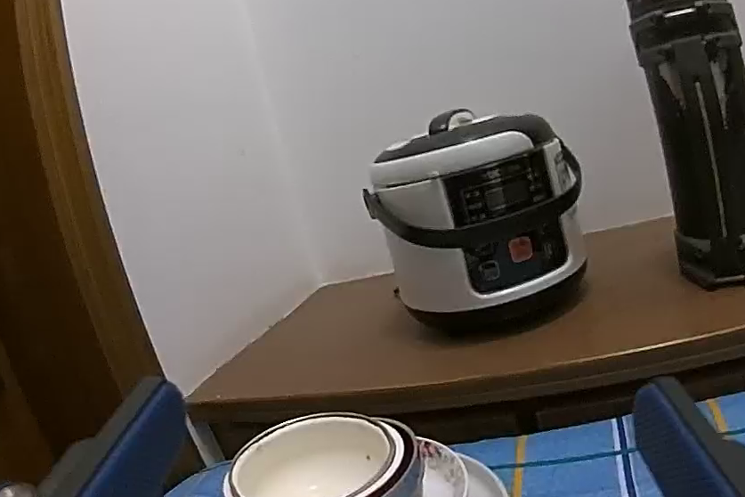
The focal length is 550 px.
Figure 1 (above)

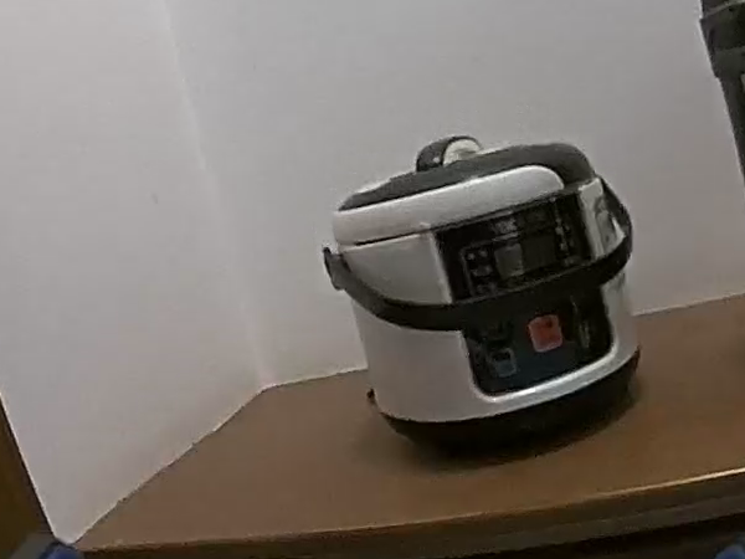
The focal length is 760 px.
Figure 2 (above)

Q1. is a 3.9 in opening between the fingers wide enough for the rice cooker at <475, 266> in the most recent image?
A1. No

